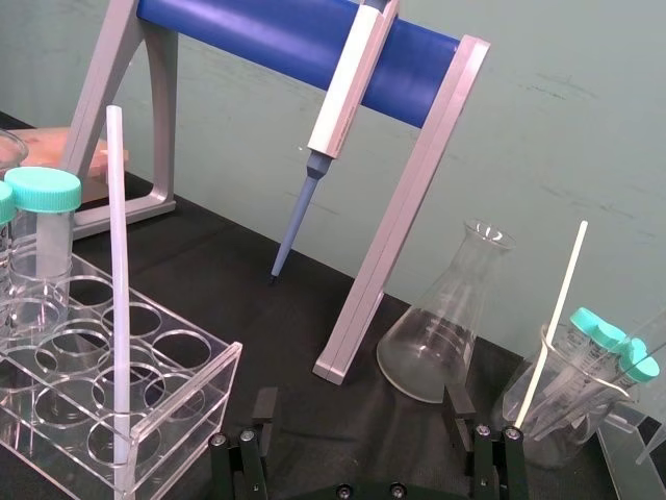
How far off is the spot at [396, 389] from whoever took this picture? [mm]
About 352 millimeters.
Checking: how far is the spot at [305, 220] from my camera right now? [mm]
Estimated at 788 millimeters.
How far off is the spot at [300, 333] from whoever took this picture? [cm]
I'd say 37.7 centimeters.
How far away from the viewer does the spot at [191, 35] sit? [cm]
33.4 centimeters from the camera.
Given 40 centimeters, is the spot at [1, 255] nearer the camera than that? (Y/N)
Y.
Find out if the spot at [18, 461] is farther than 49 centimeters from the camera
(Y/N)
N.
